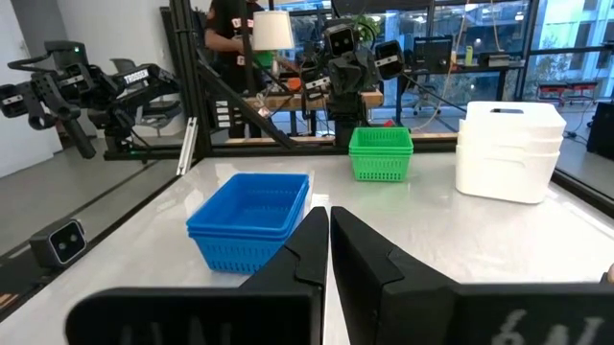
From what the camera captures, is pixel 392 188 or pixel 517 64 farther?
pixel 517 64

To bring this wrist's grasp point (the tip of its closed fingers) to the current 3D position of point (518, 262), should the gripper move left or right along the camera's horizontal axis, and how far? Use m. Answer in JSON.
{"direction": "right", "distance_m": 0.235}

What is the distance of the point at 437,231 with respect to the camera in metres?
0.431

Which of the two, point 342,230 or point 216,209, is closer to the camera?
point 342,230

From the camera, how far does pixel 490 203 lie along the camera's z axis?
49.5 cm

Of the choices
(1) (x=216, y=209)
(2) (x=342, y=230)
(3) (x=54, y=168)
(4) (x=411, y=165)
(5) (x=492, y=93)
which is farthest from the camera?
(5) (x=492, y=93)

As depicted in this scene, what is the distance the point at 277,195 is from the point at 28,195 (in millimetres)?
2944

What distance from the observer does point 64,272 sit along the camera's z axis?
388 millimetres

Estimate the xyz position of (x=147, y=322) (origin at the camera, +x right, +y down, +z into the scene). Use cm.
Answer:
(-1.8, 1.7, 3.6)

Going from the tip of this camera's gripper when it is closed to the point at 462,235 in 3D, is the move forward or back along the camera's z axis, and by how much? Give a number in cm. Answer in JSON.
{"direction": "forward", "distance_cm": 30.9}

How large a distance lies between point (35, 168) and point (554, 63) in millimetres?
5668

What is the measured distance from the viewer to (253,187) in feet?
1.604

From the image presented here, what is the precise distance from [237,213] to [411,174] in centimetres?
34.9

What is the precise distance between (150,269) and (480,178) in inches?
19.83

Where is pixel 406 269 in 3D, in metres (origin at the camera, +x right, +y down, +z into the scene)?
(0.020, 0.020, 0.064)

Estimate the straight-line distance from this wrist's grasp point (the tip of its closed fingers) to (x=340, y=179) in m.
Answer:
0.511

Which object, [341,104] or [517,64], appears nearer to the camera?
[341,104]

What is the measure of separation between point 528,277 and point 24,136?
4.292 metres

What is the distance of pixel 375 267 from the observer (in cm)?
6.5

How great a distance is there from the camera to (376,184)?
0.588m

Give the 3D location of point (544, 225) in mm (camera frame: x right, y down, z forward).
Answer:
(329, 74, 429)

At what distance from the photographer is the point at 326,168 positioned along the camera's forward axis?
2.225ft

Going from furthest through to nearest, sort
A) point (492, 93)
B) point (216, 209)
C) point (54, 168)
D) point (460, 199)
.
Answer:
point (492, 93) > point (54, 168) > point (460, 199) > point (216, 209)

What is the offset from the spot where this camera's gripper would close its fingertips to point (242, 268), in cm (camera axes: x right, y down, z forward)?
(-8.5, 9.3, 25.2)

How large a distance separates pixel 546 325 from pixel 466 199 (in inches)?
20.88

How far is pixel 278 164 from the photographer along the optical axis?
722mm

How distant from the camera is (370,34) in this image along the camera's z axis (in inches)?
23.13
